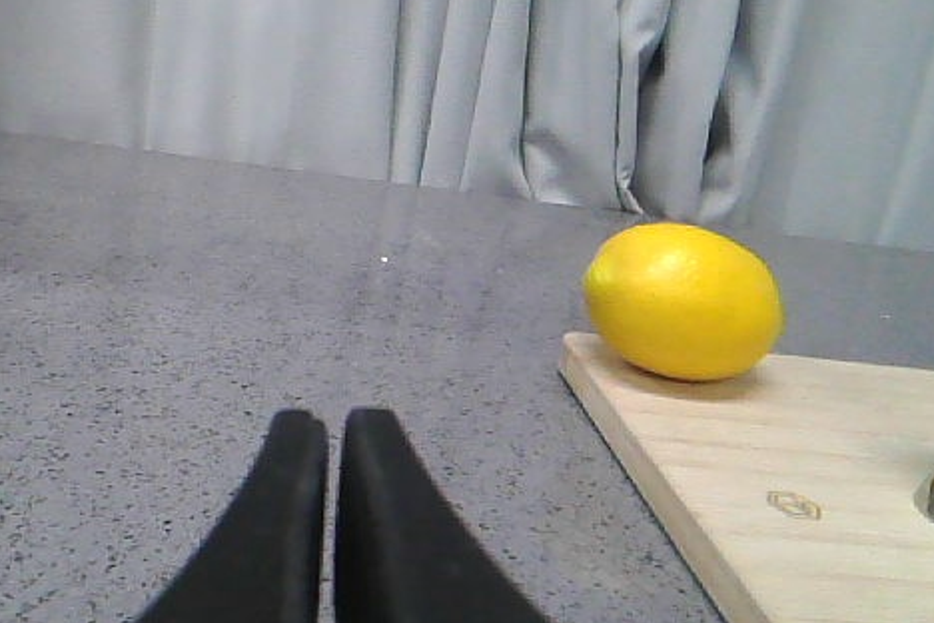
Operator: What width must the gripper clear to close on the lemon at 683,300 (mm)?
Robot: around 79 millimeters
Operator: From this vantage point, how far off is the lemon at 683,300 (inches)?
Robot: around 15.3 inches
